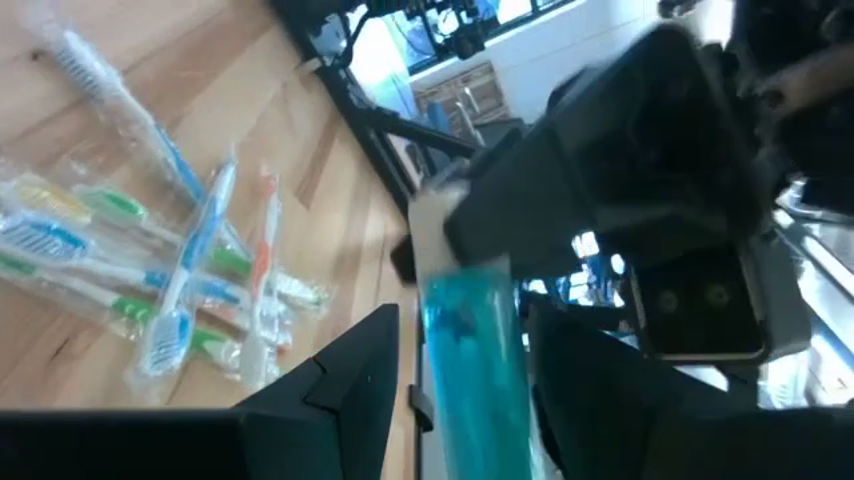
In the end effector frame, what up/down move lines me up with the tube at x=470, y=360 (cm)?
down: 0.4 centimetres

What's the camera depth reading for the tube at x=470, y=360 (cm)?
around 9.9 centimetres

